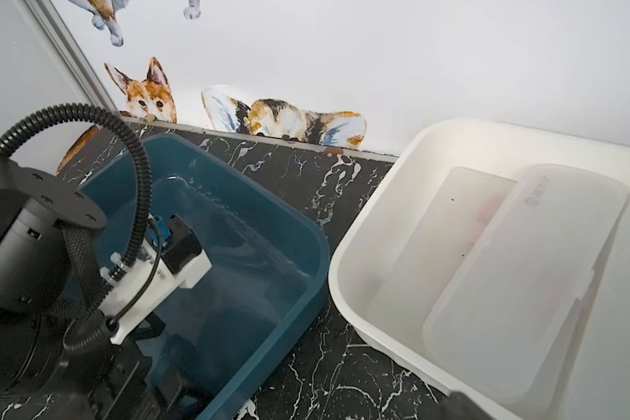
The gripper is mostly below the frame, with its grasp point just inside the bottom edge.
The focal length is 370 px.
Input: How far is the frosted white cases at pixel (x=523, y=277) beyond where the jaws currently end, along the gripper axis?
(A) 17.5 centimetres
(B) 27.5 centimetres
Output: A
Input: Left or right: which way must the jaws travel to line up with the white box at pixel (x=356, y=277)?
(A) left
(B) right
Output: B
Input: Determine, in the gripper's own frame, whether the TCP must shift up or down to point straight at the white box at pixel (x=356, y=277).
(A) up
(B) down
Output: B
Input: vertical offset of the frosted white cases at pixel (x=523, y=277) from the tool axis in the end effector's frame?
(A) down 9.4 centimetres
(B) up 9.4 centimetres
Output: A
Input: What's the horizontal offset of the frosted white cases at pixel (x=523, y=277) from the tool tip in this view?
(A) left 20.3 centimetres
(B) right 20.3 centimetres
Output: B
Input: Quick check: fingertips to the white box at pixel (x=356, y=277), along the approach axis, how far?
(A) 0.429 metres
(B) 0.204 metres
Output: B
